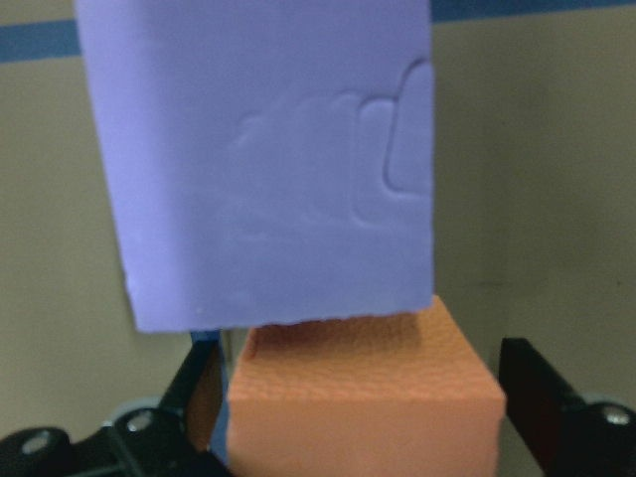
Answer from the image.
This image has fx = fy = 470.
Do I correct left or right to get aligned with the purple block @ (268,159)?
=> I'm going with left.
